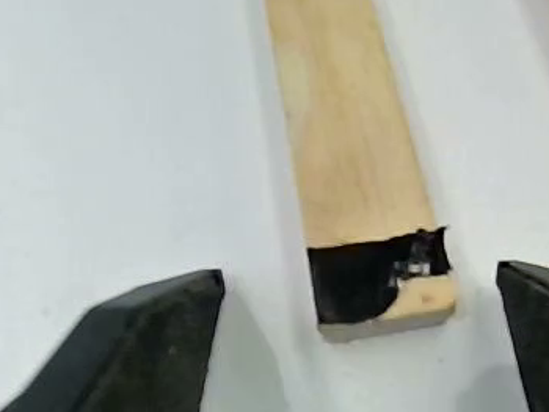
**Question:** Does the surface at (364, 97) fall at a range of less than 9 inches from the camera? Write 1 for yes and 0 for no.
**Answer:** 1

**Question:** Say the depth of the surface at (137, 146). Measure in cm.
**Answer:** 12.6 centimeters, roughly.

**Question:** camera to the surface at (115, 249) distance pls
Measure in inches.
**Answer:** 4.4 inches or so.

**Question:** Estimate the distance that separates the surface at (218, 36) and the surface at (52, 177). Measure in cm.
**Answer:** Roughly 5.7 centimeters.

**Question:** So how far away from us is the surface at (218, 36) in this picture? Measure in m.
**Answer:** That's 0.140 meters.

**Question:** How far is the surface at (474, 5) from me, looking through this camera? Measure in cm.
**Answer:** I'd estimate 13.9 centimeters.

